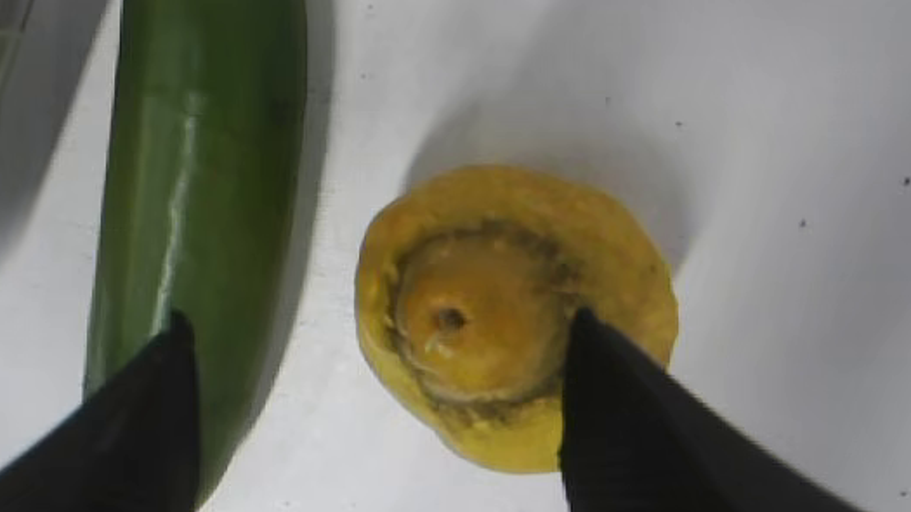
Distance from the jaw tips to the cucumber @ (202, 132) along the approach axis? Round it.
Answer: About 8 centimeters.
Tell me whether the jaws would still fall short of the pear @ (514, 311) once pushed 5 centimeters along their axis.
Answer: no
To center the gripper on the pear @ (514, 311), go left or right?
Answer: I'd say right.
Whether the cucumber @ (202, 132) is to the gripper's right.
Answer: no
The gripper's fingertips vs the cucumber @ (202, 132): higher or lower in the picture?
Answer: In the picture, the gripper's fingertips appear lower than the cucumber @ (202, 132).
